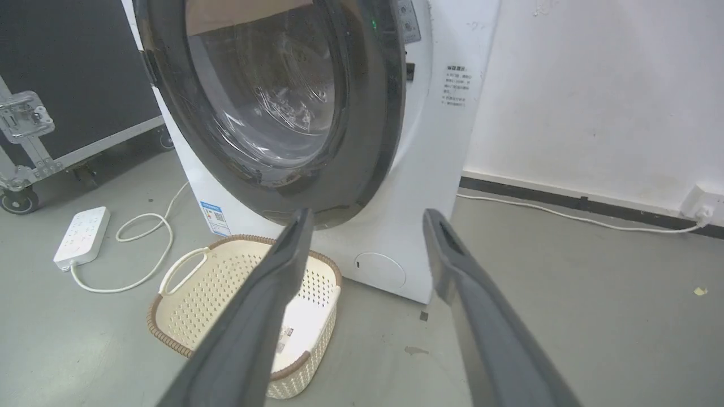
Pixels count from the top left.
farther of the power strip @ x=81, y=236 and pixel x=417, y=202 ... power strip @ x=81, y=236
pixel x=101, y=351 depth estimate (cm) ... 53.5
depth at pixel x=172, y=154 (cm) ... 124.7
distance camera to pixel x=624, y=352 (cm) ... 52.0
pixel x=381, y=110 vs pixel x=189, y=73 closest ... pixel x=381, y=110
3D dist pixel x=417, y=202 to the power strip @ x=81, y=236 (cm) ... 95.8
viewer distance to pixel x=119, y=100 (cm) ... 99.2
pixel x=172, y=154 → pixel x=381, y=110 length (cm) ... 128.6
